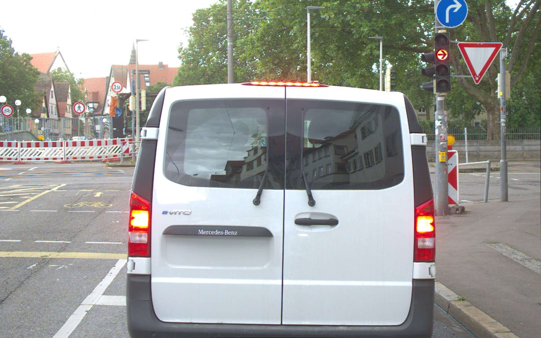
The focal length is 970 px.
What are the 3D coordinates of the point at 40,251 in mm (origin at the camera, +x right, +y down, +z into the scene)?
(-2969, 1113, 12567)

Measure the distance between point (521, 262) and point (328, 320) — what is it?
6.73 meters

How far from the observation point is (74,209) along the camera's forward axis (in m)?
18.5

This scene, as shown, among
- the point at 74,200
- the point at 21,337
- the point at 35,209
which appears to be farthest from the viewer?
the point at 74,200

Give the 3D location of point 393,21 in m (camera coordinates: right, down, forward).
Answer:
(5.37, -6.18, 41.63)

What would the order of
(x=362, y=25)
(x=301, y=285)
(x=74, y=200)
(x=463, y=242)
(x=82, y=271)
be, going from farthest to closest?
(x=362, y=25) → (x=74, y=200) → (x=463, y=242) → (x=82, y=271) → (x=301, y=285)

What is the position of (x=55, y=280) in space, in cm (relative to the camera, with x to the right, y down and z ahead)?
(-227, 121, 1027)

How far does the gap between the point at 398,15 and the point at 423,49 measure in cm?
779

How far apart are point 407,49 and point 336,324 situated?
44521mm

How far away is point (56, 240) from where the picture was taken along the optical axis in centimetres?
1364

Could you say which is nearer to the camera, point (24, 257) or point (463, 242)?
point (24, 257)

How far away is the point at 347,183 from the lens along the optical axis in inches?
217

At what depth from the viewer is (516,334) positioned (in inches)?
289

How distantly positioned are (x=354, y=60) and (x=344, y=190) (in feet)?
156

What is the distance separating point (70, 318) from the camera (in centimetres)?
824

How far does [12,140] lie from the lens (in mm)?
45922

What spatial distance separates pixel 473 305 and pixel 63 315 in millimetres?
3594

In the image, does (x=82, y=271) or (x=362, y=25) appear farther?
(x=362, y=25)

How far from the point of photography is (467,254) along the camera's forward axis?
12.0 metres

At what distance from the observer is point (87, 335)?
25.0ft

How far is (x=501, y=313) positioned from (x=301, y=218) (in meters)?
3.36

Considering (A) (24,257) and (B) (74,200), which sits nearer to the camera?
(A) (24,257)

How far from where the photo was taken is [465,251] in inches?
491
